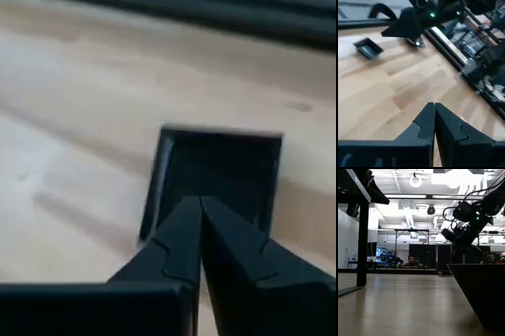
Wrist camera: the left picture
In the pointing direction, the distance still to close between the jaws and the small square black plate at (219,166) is 63 millimeters.
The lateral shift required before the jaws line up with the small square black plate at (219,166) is 14 millimeters to the right.
